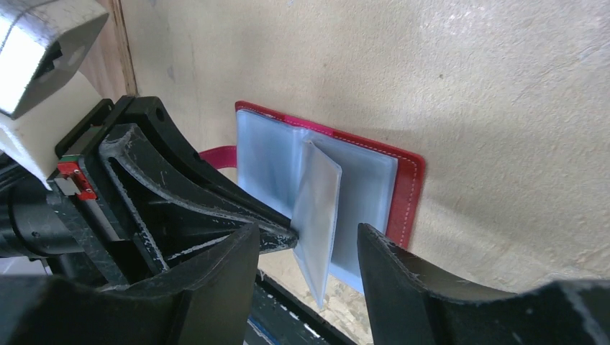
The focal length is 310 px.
With the gripper as reference, the red card holder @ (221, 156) sits to the left.
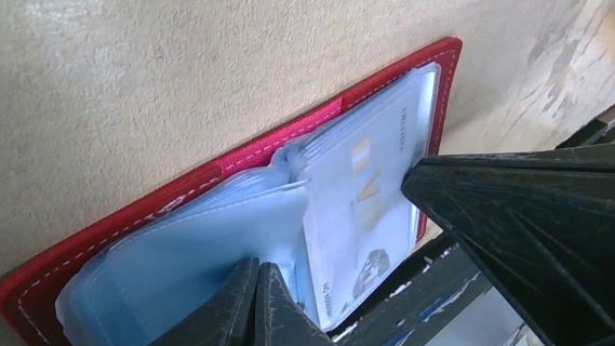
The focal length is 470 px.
With the gripper as reference, the card holder @ (28, 289) sits to the left.
